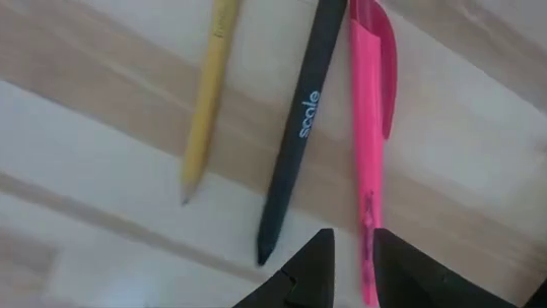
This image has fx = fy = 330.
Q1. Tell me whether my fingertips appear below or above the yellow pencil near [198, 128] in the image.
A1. below

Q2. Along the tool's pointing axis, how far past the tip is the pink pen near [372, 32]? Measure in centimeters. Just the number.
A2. 3.8

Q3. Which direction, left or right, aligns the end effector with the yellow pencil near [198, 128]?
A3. left

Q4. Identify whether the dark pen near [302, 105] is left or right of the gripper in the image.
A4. left

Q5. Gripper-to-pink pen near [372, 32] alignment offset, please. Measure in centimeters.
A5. 0.8 right, 6.6 up

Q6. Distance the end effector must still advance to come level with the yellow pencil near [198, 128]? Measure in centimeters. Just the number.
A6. 3.3

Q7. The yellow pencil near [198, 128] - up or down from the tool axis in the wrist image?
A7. up

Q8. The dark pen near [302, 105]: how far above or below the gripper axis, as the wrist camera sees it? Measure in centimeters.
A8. 4.0 up

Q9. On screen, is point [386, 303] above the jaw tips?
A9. no

